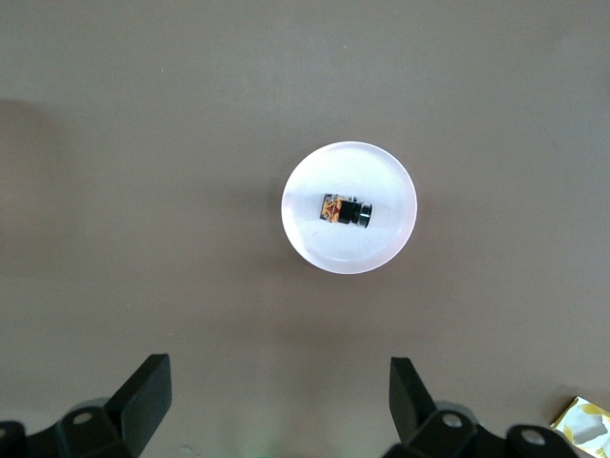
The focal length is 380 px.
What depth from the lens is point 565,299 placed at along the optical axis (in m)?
0.549

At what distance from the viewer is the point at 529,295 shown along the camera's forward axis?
55.0cm

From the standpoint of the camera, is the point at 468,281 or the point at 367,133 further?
the point at 468,281

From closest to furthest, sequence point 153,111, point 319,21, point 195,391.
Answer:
point 319,21, point 153,111, point 195,391

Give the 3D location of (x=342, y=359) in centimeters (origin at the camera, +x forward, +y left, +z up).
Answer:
(58.8, -5.9, -20.6)

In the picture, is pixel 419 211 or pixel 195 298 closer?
pixel 419 211

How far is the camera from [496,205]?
20.41 inches

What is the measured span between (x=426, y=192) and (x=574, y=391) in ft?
1.355

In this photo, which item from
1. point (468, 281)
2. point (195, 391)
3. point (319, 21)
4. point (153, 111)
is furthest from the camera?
point (195, 391)

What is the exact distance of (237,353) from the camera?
593mm

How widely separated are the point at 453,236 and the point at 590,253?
199mm

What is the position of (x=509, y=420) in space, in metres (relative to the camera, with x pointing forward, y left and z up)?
(0.607, -0.337, -0.316)

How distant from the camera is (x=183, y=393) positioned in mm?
616

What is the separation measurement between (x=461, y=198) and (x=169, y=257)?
42.8 centimetres

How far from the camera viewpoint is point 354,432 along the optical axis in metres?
0.623

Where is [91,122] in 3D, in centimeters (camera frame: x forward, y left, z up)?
(51.1, 29.1, 14.5)

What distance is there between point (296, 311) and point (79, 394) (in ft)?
1.308

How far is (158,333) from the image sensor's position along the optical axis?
589 millimetres

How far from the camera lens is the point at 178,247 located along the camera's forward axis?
55.1cm

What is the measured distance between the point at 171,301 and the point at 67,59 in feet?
1.184

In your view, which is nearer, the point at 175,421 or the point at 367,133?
the point at 367,133

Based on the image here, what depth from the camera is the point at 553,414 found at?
0.601 m

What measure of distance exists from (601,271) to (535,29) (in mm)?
351
